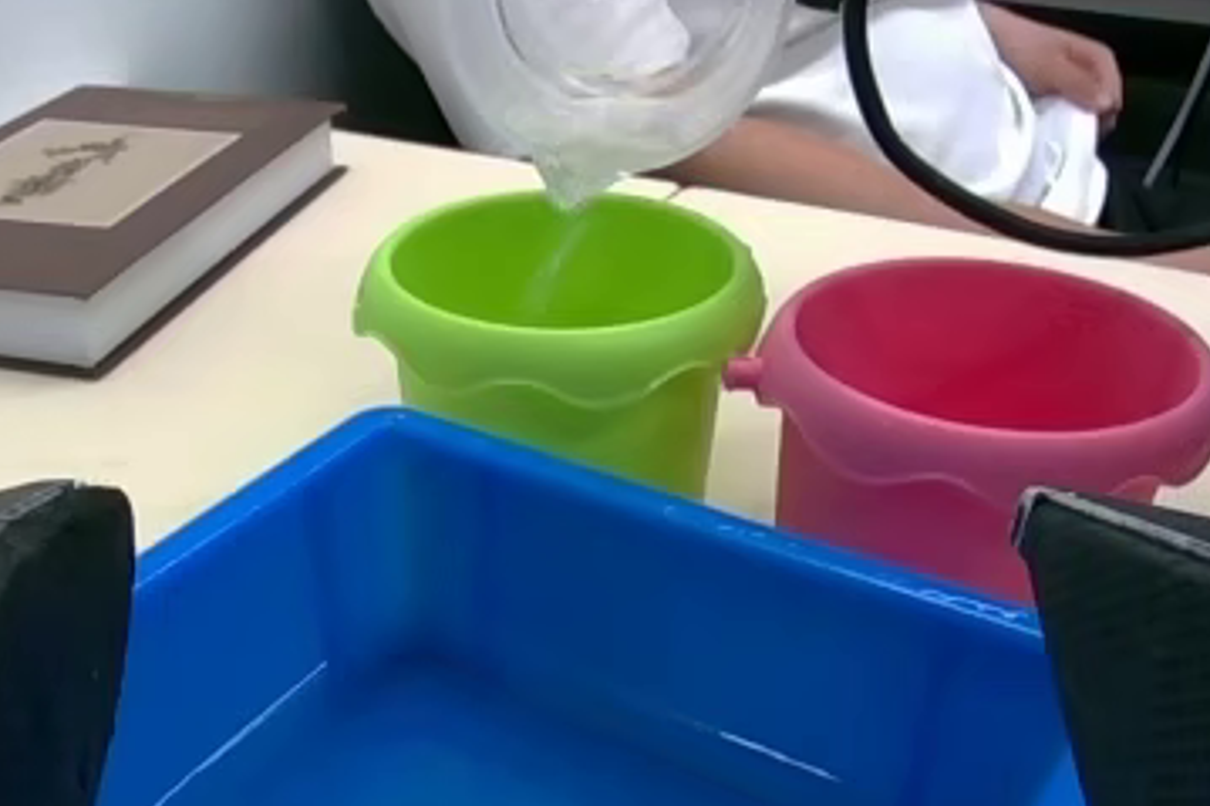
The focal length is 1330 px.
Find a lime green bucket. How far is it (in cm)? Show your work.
Pixel: (578, 362)
Opposite edges: (379, 253), (722, 365)
Size in pixels = sqrt((722 - 379)^2 + (365 - 253)^2) = 361 px
True size ≈ 9.7 cm
Depth = focal length * true size / size in pixels = 1330 * 9.7 / 361 = 35.7 cm
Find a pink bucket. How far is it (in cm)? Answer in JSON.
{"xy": [935, 382], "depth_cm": 38.1}
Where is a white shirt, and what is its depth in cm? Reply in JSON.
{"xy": [1019, 146], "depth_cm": 90.1}
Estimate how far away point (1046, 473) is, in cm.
28.8
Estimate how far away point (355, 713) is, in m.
0.342
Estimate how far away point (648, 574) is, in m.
0.301
